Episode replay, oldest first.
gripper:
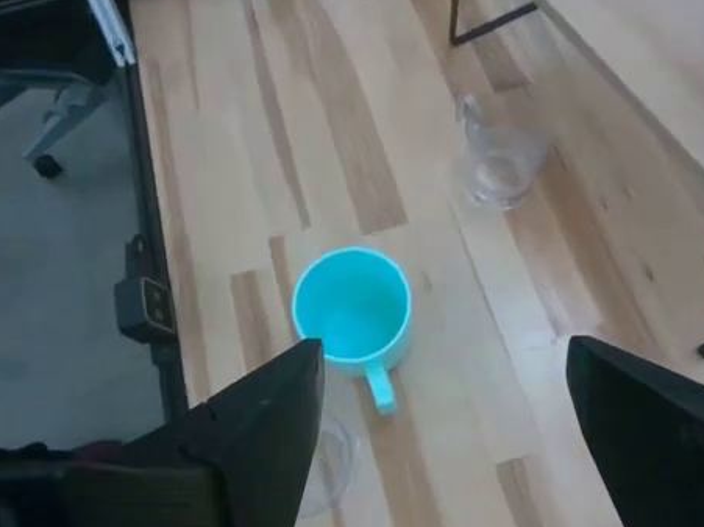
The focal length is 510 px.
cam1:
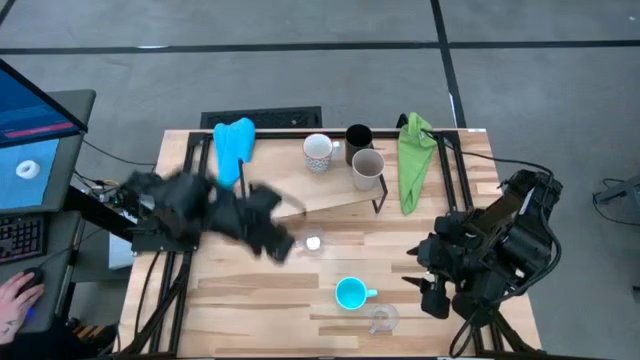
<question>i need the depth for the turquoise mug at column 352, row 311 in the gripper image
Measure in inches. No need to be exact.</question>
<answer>17 inches</answer>
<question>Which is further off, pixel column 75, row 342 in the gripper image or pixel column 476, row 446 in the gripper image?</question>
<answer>Pixel column 75, row 342 in the gripper image</answer>
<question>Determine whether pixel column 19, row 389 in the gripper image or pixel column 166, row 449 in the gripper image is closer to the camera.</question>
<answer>Pixel column 166, row 449 in the gripper image</answer>
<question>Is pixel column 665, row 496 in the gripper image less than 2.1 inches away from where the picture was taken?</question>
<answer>No</answer>
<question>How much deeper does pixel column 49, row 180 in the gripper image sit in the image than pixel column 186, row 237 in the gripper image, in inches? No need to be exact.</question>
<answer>44 inches</answer>
